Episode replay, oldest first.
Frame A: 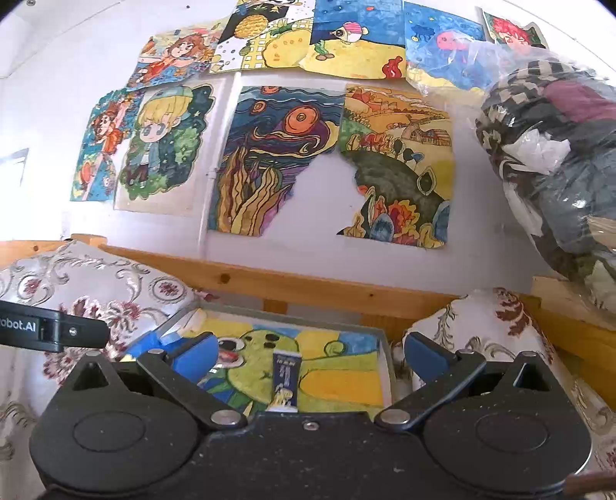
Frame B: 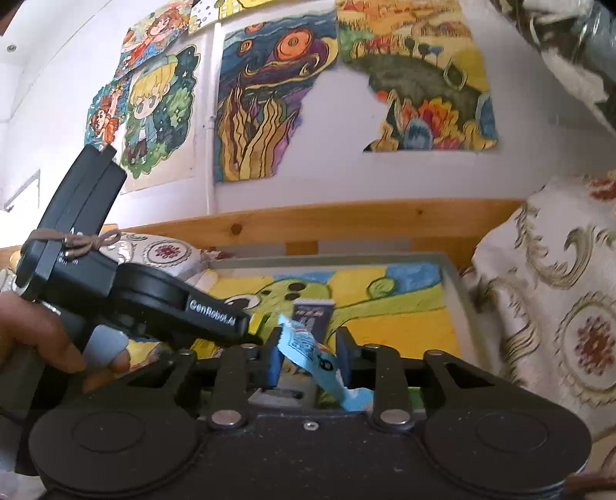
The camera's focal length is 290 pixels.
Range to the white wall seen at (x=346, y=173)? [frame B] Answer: About 18.2 in
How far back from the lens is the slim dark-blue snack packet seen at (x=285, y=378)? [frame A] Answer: About 14.2 in
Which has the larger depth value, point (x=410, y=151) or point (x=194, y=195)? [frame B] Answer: Point (x=194, y=195)
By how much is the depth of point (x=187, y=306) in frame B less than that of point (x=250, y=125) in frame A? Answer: 18.4 in
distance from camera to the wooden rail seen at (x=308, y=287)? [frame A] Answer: About 21.2 in
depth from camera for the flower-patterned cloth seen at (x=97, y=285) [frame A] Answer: About 15.2 in
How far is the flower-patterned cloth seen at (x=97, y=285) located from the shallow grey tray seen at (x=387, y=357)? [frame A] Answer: About 19.2 in
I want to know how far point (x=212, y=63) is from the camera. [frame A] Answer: About 23.3 in
